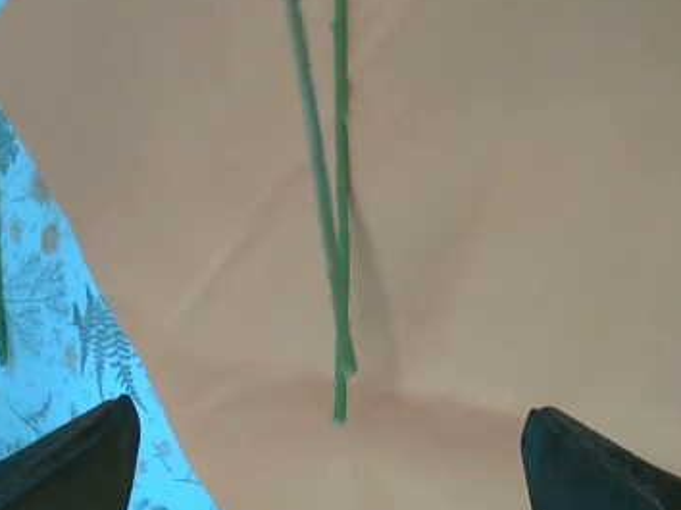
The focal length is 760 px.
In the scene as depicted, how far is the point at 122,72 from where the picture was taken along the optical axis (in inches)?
18.30

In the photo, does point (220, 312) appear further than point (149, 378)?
No

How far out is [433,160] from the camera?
1.085 ft

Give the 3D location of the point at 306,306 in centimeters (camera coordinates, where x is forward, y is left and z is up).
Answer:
(37.3, 1.7, -2.6)

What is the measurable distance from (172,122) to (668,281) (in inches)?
11.12

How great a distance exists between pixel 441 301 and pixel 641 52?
0.123 m

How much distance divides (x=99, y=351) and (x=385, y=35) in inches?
10.65

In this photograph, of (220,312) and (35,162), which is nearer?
(220,312)

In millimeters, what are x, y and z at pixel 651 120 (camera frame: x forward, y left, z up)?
(276, -111, 48)

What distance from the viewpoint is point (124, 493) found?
13.7 cm

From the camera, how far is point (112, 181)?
470 mm

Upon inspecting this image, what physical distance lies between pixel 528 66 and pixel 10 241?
399mm

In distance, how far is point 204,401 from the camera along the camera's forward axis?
16.36 inches

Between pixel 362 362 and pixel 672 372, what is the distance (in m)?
0.137

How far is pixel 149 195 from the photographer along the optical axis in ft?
1.472

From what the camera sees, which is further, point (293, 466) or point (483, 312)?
point (293, 466)

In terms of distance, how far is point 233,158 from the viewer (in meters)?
0.406

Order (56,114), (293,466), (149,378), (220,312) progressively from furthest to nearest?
(56,114), (149,378), (220,312), (293,466)

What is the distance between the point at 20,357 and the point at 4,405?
0.147 ft

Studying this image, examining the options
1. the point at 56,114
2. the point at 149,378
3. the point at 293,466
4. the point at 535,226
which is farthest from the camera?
the point at 56,114

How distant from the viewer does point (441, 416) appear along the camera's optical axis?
32.5cm

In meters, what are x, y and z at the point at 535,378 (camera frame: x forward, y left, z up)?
(0.299, -0.078, -0.049)

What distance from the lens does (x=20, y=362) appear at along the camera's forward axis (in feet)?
1.768
